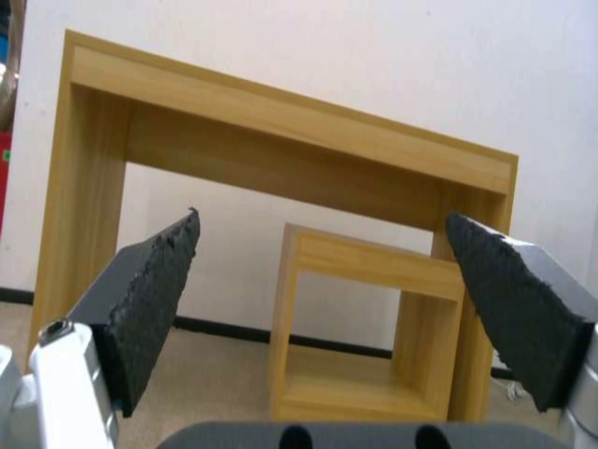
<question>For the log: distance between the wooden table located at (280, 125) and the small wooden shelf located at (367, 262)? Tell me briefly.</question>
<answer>Around 0.41 m.</answer>
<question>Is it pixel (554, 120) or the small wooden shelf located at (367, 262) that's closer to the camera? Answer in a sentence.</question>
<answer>I'd say the small wooden shelf located at (367, 262).</answer>
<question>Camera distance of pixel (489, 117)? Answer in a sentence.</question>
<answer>I'd say 1.62 m.</answer>
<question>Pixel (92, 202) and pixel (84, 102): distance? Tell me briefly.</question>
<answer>Looks like 0.23 m.</answer>
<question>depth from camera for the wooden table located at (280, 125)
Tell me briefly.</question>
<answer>Around 0.86 m.</answer>
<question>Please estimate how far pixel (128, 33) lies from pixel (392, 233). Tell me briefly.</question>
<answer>Close to 1.46 m.</answer>
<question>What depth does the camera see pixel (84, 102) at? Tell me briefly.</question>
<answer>0.83 m, roughly.</answer>
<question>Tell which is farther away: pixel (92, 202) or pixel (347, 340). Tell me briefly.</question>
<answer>Pixel (347, 340), I'd say.</answer>
